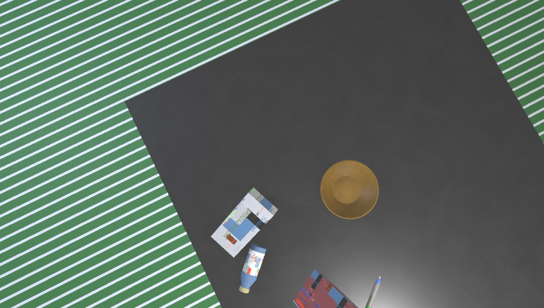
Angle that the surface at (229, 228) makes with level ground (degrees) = 33
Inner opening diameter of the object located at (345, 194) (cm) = 17
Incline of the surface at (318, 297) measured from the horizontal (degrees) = 71
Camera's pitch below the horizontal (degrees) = 83
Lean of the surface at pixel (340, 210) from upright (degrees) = 44
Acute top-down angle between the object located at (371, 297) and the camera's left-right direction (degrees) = 67
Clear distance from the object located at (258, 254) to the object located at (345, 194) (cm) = 22
